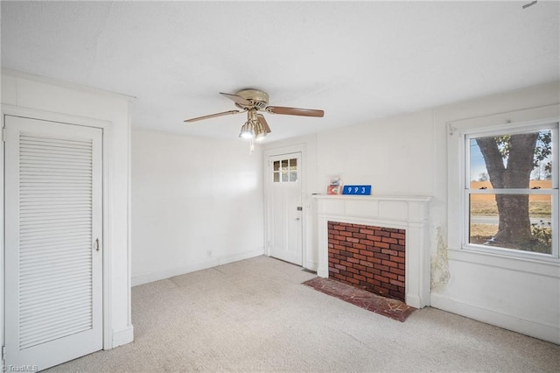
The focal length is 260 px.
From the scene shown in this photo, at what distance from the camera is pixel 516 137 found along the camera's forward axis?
8.68 ft

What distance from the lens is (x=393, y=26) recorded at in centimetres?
147

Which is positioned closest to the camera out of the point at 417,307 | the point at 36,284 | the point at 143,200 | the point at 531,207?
the point at 36,284

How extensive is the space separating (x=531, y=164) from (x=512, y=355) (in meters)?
1.75

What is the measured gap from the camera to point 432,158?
3.08 m

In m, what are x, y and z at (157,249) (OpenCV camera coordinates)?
(-1.92, 0.98, 4.09)

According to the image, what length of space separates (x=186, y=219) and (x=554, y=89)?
4760mm

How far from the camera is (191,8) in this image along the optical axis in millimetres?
1292

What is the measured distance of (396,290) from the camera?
328 centimetres

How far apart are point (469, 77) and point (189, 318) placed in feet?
11.7

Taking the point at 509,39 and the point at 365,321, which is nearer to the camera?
the point at 509,39

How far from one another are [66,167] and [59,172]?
0.06m

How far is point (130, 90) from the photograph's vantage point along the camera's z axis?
2.37m

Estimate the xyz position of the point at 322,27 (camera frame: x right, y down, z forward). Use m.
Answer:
(0.24, -0.89, 1.47)

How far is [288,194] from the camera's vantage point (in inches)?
196

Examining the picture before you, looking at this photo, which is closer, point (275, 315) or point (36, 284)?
point (36, 284)

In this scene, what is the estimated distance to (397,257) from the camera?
129 inches

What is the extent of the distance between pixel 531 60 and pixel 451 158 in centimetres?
119

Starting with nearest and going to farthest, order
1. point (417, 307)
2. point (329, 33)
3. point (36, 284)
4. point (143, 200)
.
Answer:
1. point (329, 33)
2. point (36, 284)
3. point (417, 307)
4. point (143, 200)

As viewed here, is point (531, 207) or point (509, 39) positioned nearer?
point (509, 39)

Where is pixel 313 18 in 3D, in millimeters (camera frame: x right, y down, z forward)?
(179, -890, 1388)

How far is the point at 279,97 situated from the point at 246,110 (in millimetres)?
379

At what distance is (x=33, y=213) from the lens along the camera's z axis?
2068 mm
